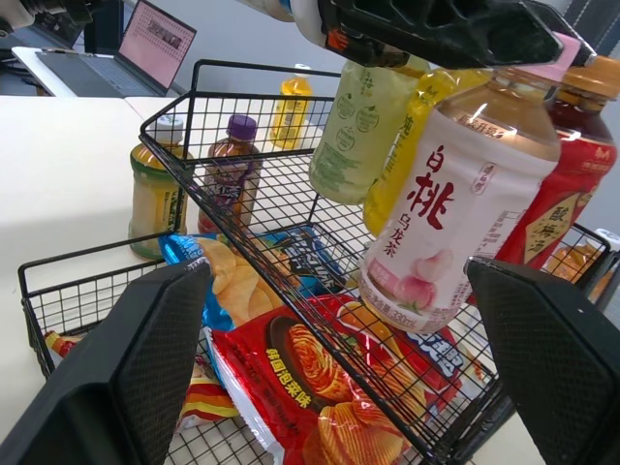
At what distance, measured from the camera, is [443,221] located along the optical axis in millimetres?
175

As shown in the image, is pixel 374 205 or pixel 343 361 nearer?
pixel 343 361

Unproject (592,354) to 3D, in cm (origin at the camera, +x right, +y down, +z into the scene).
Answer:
(4.5, 1.9, 6.0)

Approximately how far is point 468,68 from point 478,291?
0.073m

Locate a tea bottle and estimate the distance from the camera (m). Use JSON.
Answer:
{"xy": [157, 194], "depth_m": 0.340}

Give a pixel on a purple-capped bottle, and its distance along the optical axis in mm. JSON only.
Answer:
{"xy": [233, 170], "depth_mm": 375}

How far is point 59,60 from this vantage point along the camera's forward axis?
40.59 inches

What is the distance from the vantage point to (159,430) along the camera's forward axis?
71mm

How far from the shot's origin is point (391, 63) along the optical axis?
0.619 feet

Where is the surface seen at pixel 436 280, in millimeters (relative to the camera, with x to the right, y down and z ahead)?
(60, 21, 185)

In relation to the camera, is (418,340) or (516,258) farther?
(418,340)

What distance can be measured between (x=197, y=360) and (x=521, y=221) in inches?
8.93

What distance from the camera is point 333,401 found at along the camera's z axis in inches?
9.40

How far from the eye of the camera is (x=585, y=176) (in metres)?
0.193

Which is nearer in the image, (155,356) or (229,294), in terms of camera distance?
(155,356)

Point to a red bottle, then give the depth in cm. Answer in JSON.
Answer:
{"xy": [558, 207], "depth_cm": 20.3}

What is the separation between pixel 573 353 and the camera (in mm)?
64

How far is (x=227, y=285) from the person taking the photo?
0.942 feet

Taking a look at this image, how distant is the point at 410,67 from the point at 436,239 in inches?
5.04

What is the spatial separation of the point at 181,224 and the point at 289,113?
0.331 meters
